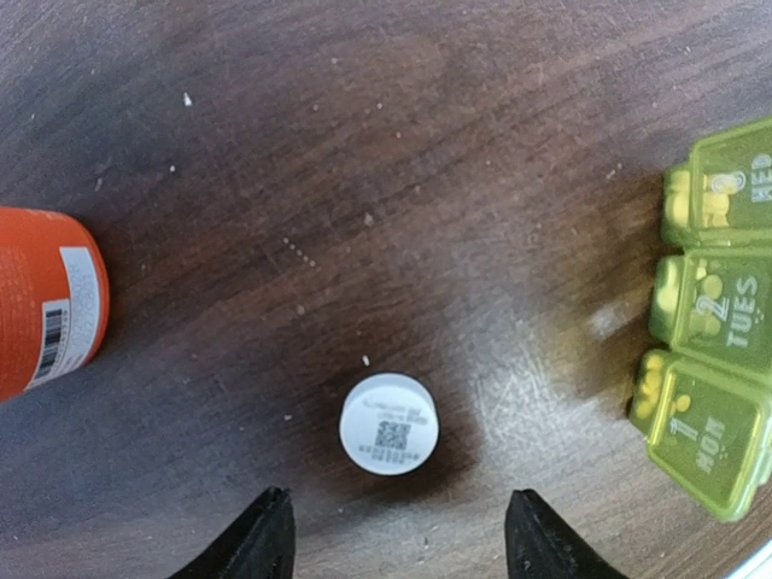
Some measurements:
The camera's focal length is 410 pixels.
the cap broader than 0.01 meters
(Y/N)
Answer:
Y
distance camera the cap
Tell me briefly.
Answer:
Estimated at 0.101 meters.
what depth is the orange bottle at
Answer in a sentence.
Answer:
I'd estimate 0.078 meters.
